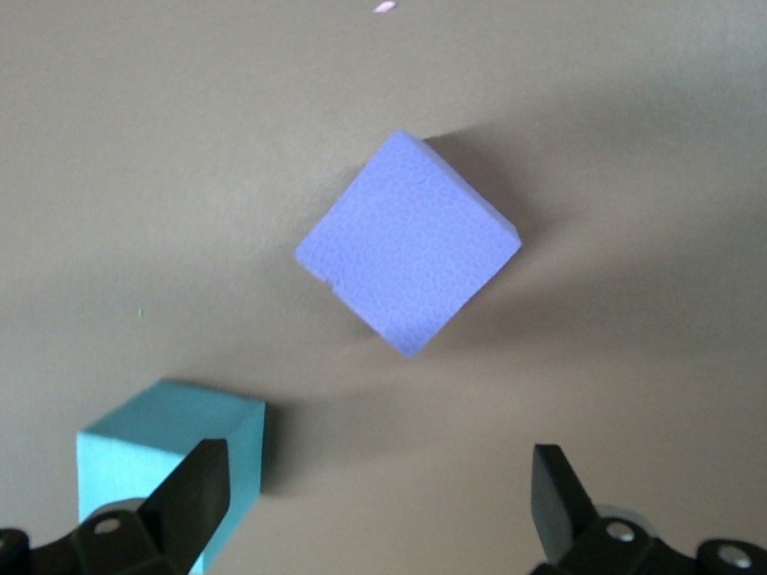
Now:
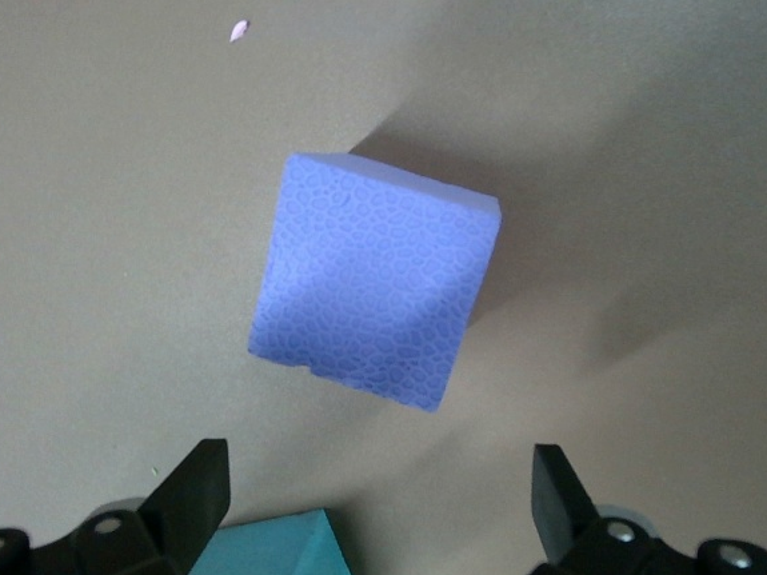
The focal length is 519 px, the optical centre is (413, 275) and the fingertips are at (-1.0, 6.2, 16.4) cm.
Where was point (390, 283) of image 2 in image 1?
[422, 254]
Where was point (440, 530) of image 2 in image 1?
[352, 459]
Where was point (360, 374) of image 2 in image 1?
[369, 307]
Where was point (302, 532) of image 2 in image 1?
[241, 412]
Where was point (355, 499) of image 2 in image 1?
[294, 405]
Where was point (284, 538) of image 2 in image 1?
[226, 410]
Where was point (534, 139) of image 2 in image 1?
[563, 197]
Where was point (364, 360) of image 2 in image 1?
[377, 299]
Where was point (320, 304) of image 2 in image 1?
[365, 245]
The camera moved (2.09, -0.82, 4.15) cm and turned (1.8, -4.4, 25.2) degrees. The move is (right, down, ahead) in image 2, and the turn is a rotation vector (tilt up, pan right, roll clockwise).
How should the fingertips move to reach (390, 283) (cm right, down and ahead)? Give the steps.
Same point in image 1: (422, 254)
Lens distortion: small
Corrected for the turn = (422, 254) rotated by (-1.8, 4.4, -25.2) degrees = (454, 259)
Disparity in x = 454 - 390 = 64 px
Pixels from centre = 454 - 413 = 41 px
Depth = (focal length · move right - pixels from centre · move ahead) / disparity = (519 · 2.09 - 41 · 4.15) / 64 = (1084.71 - 170.15) / 64 = 914.56 / 64 = 14.3 cm
Right of the camera = (x - centre x) · depth / focal length = (390 - 413) · 14.3 / 519 = -0.6 cm
Down from the camera = (y - centre y) · depth / focal length = (283 - 275) · 14.3 / 519 = 0.2 cm
From the fingertips = (right, down, depth) - fingertips = (-0.6, 0.2, 14.3) - (-1.0, 6.2, 16.4) = (0.4, -6.0, -2.1) cm
If I closed now, would that point be between the fingertips? no
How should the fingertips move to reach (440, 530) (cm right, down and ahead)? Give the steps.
Same point in image 1: (352, 459)
Lens distortion: small
Corrected for the turn = (352, 459) rotated by (-1.8, 4.4, -25.2) degrees = (479, 477)
Disparity in y = 477 - 530 = -53 px
Pixels from centre = 477 - 275 = 202 px
Depth = (focal length · move down - pixels from centre · move ahead) / disparity = (519 · (-0.82) - 202 · 4.15) / (-53) = (-425.58 - 838.3) / (-53) = -1263.88 / (-53) = 23.8 cm
Right of the camera = (x - centre x) · depth / focal length = (440 - 413) · 23.8 / 519 = 1.2 cm
Down from the camera = (y - centre y) · depth / focal length = (530 - 275) · 23.8 / 519 = 11.7 cm
From the fingertips = (right, down, depth) - fingertips = (1.2, 11.7, 23.8) - (-1.0, 6.2, 16.4) = (2.2, 5.5, 7.4) cm
If I closed now, would that point be between the fingertips? no
